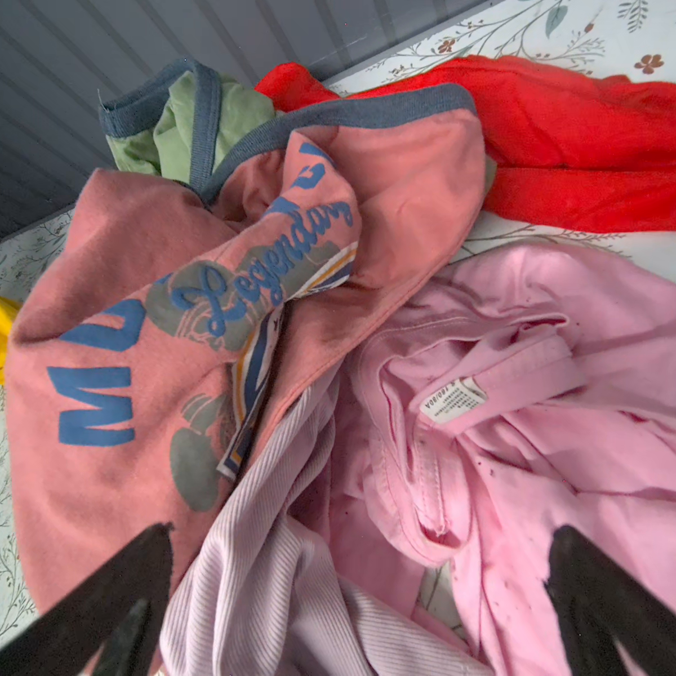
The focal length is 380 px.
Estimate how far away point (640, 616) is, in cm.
6.7
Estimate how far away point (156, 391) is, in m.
0.138
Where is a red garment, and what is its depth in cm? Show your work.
Position in the image: (616, 156)
Edges: (548, 225), (574, 72)
Size in pixels = sqrt((574 - 548)^2 + (225 - 72)^2) = 155 px
Real size: about 9.8 cm
Depth = focal length * real size / size in pixels = 380 * 9.8 / 155 = 24.0 cm
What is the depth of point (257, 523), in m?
0.151
